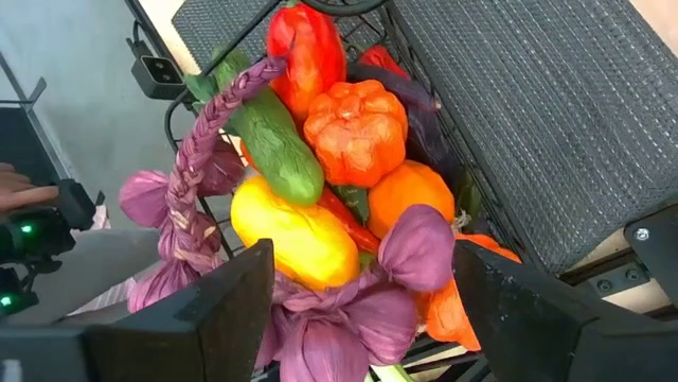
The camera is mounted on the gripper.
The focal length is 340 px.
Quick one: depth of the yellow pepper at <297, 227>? Looks like 0.223 m.
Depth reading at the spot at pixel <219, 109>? Estimated at 0.208 m.
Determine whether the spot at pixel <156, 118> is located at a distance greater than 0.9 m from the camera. Yes.
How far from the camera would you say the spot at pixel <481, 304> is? That's 0.089 m.
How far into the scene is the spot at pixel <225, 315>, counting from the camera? I'd say 0.067 m.
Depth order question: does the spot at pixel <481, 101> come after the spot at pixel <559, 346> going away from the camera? Yes.
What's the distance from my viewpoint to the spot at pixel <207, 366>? Roughly 0.061 m from the viewpoint.
